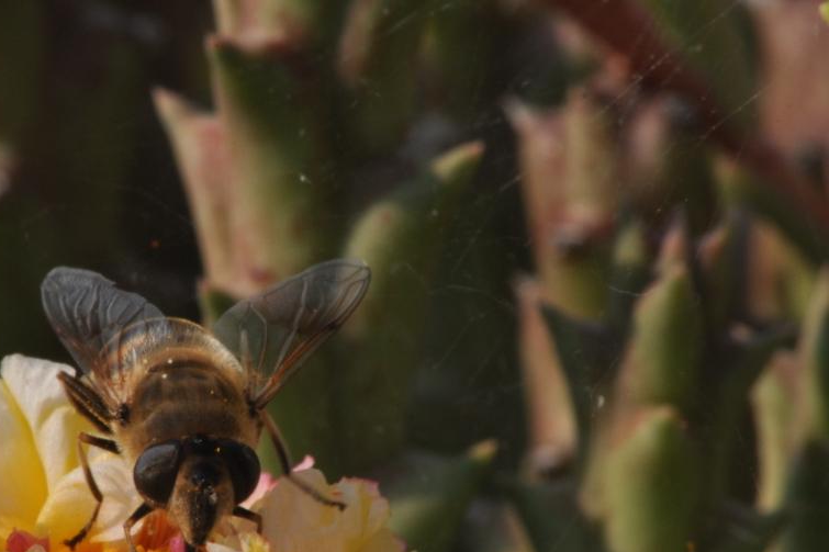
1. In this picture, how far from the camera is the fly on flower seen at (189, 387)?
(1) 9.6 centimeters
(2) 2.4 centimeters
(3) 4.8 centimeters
(1) 9.6 centimeters
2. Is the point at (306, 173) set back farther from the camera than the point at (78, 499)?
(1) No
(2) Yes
(2) Yes
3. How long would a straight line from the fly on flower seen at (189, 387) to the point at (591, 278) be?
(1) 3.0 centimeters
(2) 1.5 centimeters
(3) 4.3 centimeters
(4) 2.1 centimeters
(3) 4.3 centimeters
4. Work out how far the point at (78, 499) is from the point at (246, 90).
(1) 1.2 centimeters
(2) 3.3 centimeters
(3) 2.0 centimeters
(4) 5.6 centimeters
(2) 3.3 centimeters
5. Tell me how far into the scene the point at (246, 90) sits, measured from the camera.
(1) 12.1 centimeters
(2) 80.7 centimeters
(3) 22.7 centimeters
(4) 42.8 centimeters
(1) 12.1 centimeters
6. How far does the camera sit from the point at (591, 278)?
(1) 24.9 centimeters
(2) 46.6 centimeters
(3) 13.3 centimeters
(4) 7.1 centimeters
(3) 13.3 centimeters
